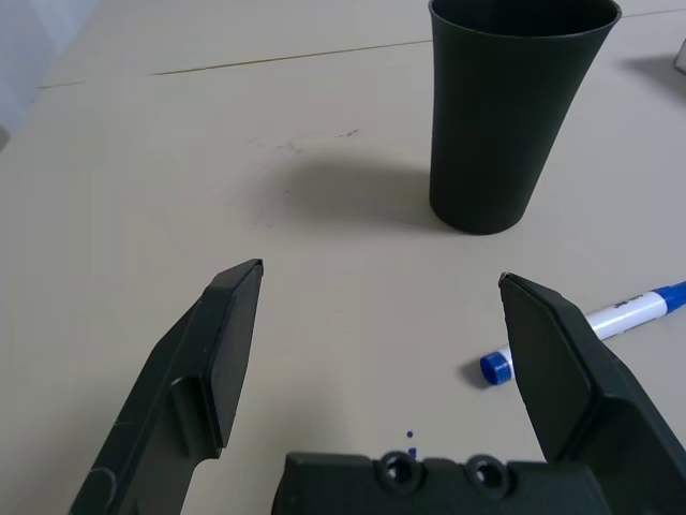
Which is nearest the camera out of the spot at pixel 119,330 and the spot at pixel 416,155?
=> The spot at pixel 119,330
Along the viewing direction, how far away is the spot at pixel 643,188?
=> 27.6 cm
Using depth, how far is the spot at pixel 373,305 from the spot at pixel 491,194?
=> 9.0 cm
